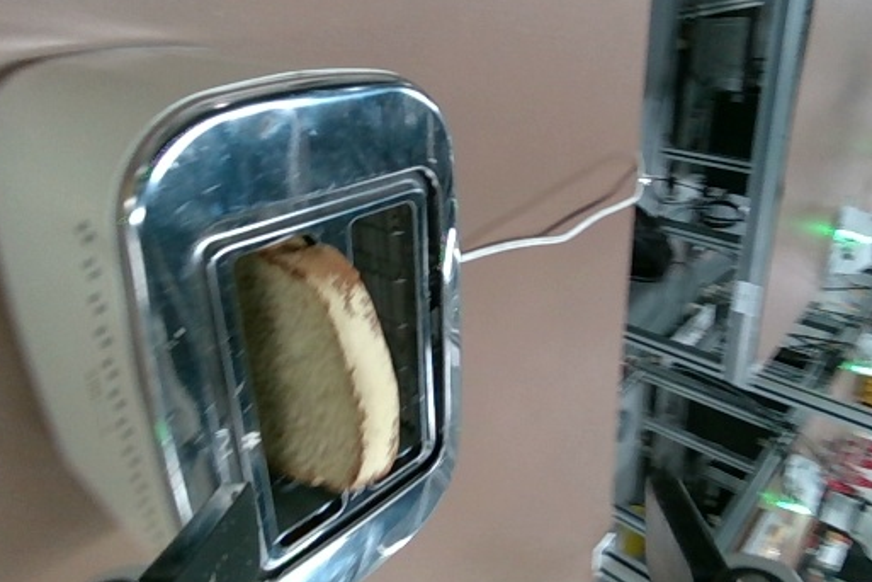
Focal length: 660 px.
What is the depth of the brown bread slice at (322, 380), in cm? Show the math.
Physical size ≈ 10.3 cm
Edge pixels: (289, 239), (349, 491)
Apparent size = sqrt((349 - 289)^2 + (491 - 239)^2) = 259 px
Distance = focal length * physical size / apparent size = 660 * 10.3 / 259 = 26.2 cm
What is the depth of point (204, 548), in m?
0.12
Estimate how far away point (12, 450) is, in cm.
35.4
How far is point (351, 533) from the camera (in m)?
0.31
